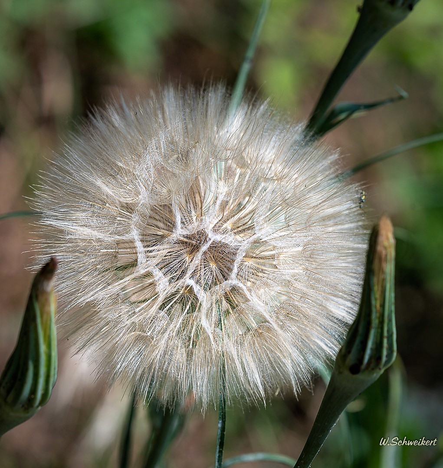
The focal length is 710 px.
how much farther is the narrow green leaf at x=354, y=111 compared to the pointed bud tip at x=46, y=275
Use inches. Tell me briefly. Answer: 2.6 in farther.
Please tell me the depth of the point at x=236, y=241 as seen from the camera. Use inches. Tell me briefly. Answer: 9.6 in or so.
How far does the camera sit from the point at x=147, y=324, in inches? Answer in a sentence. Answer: I'd say 9.0 in.
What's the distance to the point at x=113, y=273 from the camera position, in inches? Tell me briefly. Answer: Roughly 9.3 in.
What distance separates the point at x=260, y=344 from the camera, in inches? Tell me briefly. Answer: About 9.1 in.
